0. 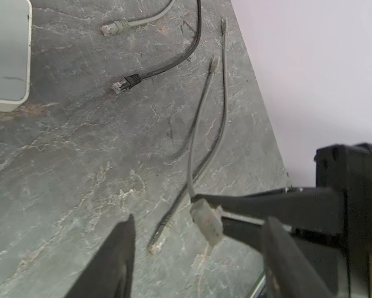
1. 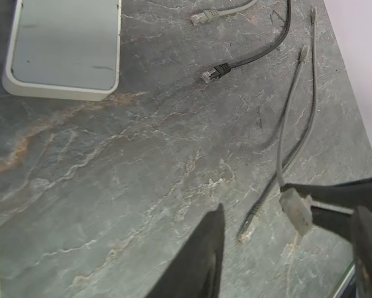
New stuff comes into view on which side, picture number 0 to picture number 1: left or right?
Left
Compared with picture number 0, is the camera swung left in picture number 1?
Yes
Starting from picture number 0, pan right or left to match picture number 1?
Left
